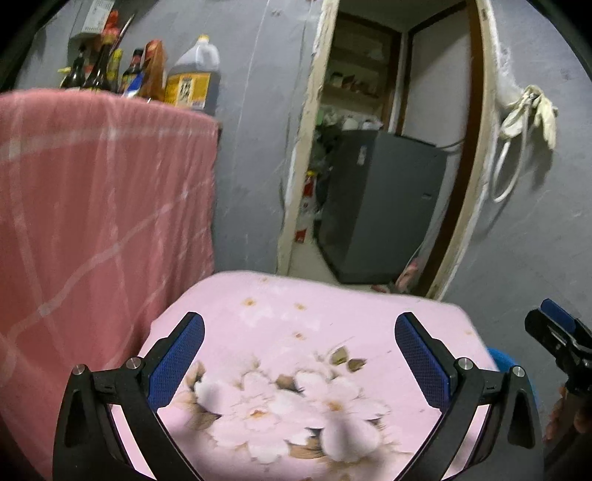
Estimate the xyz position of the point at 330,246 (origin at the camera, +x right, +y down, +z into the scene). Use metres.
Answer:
(0.204, -0.012, 1.370)

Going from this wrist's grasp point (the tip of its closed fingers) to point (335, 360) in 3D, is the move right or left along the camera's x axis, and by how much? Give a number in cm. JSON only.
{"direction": "right", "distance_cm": 4.2}

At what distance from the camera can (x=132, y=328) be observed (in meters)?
0.202

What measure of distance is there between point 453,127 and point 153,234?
1416 millimetres

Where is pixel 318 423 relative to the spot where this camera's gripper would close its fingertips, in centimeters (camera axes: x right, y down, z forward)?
(1.8, 11.1, 1.7)

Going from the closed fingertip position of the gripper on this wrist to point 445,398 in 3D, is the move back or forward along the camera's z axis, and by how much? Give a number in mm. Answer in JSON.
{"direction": "back", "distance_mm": 79}

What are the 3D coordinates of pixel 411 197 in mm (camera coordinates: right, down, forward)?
(584, -266, 1038)

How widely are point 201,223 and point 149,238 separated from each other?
8.92 inches

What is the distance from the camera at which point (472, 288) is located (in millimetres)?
770

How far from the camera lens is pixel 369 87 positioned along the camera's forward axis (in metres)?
1.513

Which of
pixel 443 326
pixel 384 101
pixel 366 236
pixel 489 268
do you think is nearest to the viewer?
pixel 443 326

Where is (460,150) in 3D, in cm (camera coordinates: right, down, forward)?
(85.2, -51.8, 87.7)

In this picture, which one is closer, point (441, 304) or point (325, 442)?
point (325, 442)

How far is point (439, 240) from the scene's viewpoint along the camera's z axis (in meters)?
0.871

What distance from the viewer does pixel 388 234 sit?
111.6 centimetres

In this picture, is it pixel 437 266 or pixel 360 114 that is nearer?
pixel 437 266

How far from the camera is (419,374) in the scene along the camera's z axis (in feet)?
0.242

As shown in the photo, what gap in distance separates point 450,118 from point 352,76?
98.1 centimetres

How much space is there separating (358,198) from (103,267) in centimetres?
105.1

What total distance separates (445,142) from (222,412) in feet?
4.799

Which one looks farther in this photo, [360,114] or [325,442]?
[360,114]

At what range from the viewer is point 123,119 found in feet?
0.432

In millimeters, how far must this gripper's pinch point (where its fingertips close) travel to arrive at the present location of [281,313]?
148

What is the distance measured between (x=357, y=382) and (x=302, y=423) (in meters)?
0.077

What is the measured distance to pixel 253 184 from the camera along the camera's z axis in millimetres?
597

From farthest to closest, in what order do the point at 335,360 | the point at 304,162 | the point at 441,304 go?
the point at 304,162, the point at 441,304, the point at 335,360

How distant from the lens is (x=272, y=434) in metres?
0.133
